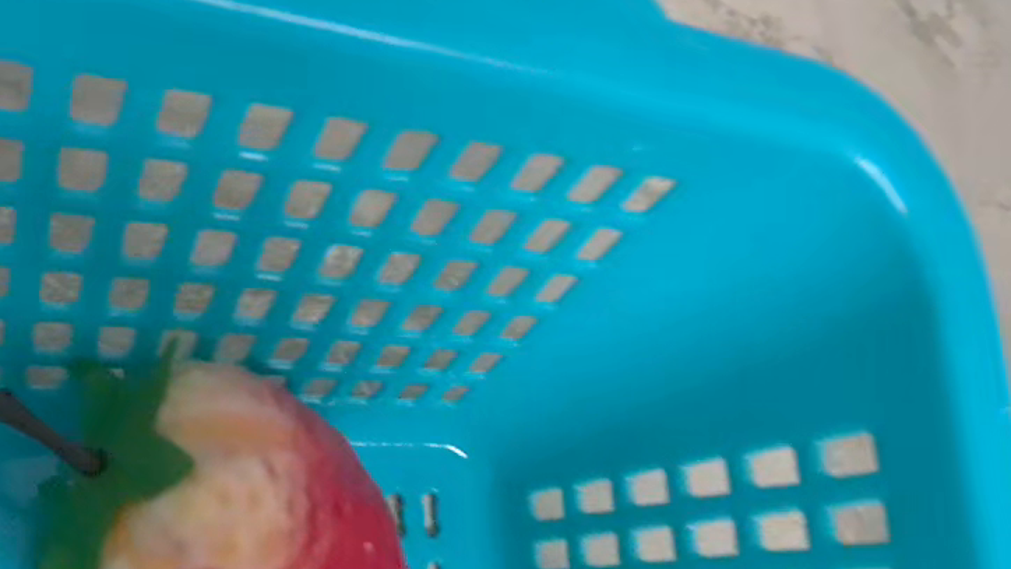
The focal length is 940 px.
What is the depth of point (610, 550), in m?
0.202
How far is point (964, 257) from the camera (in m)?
0.150
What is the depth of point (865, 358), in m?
0.156
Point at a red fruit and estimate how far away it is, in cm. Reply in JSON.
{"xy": [222, 555], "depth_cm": 14.1}
